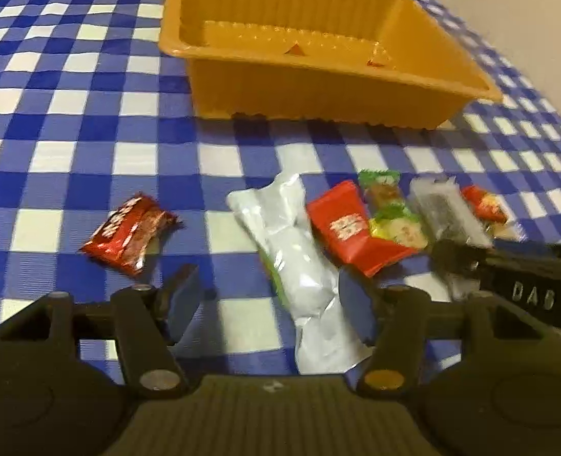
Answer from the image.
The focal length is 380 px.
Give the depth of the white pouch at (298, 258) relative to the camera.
185 millimeters
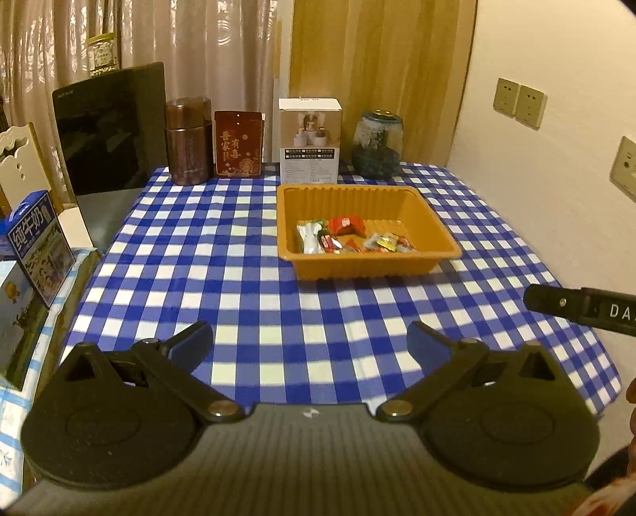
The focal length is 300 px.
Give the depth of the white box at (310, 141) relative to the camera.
612 millimeters
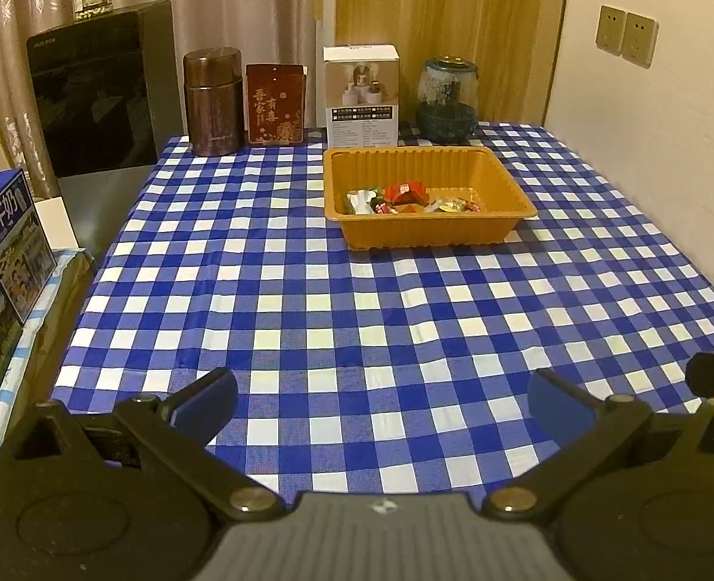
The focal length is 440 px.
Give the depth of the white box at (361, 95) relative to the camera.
740 millimeters
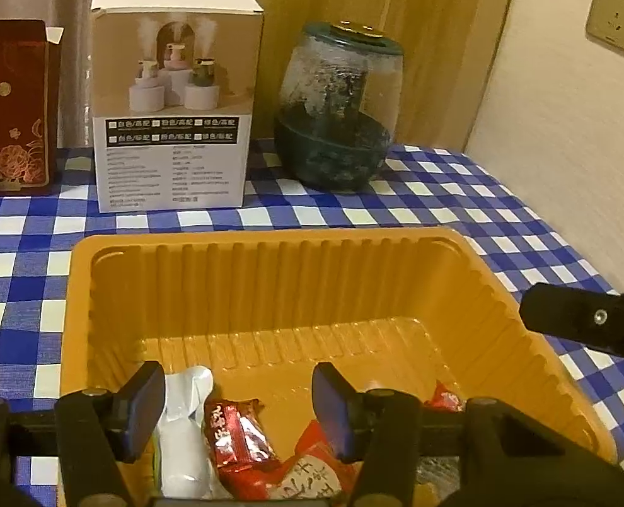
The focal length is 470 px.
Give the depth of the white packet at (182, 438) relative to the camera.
211 millimeters
